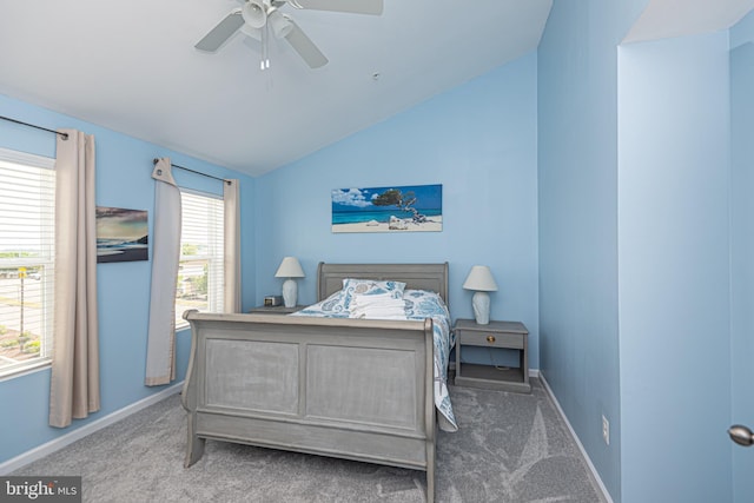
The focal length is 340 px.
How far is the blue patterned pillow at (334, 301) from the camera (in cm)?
344.7
